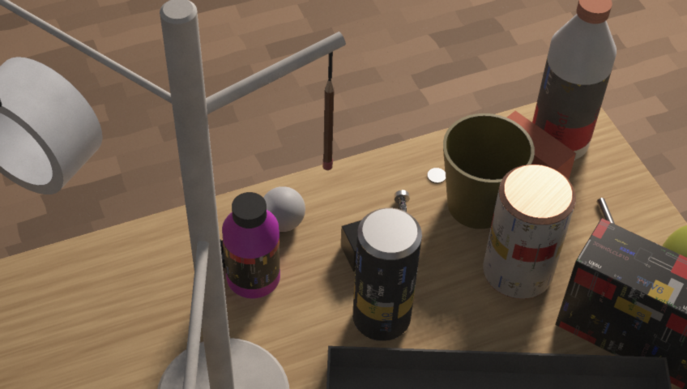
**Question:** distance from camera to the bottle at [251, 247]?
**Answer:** roughly 0.986 meters

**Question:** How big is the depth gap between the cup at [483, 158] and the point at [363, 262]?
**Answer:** roughly 0.175 meters

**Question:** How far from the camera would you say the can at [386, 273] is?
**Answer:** roughly 0.932 meters

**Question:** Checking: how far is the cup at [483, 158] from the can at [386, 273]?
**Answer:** roughly 0.230 meters

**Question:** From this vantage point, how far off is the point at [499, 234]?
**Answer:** roughly 0.998 meters

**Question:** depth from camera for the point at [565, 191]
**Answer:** roughly 0.976 meters

